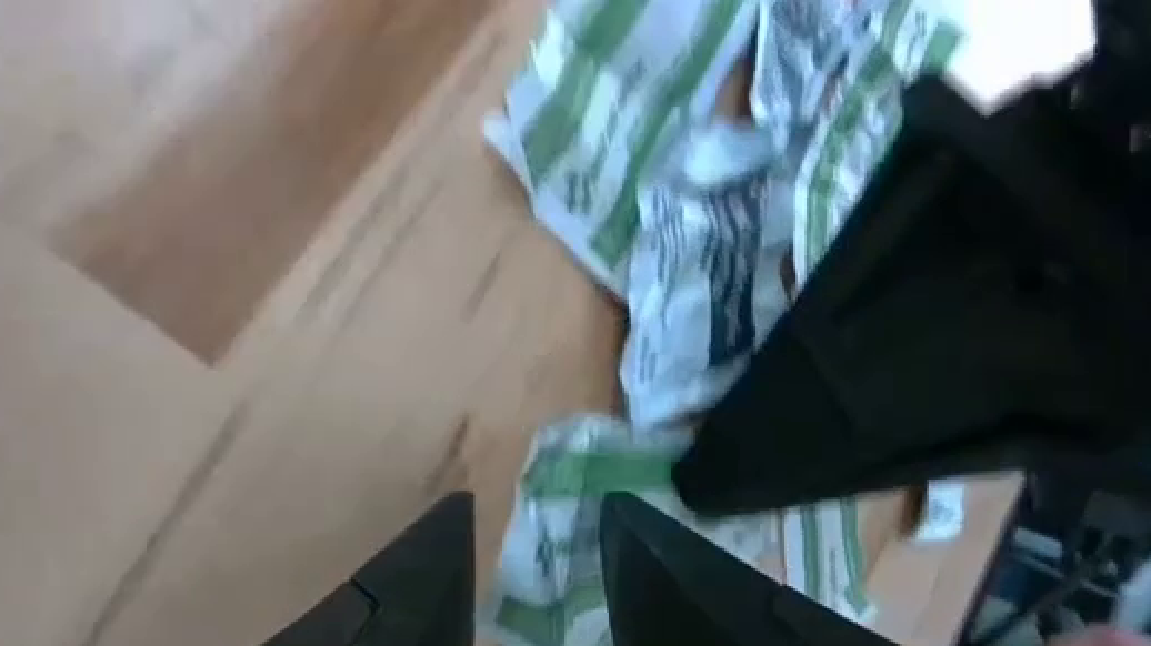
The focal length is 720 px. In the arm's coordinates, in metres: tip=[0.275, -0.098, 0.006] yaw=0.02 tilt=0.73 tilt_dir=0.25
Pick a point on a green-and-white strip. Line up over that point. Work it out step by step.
Green-and-white strip: pixel (567, 465)
Going straight down, the gripper lands at: (508, 519)
Error right in the picture ≈ 0.012 m
Error up in the picture ≈ 0.007 m
Picture right, in the arm's axes = (cos(yaw), sin(yaw)) = (cos(0.02), sin(0.02)) = (1.000, 0.020)
Picture up, in the arm's axes = (-sin(yaw), cos(yaw)) = (-0.020, 1.000)
Move = error right · picture right + error up · picture up = 0.012 · (1.000, 0.020) + 0.007 · (-0.020, 1.000) = (0.012, 0.007) m
Target = tip + move = (0.275, -0.098) + (0.012, 0.007) = (0.287, -0.091) m
Distance to move = √(0.012² + 0.007²) = 0.014 m
Lined up already (within 0.02 m)? 0.014 < 0.02, so yes
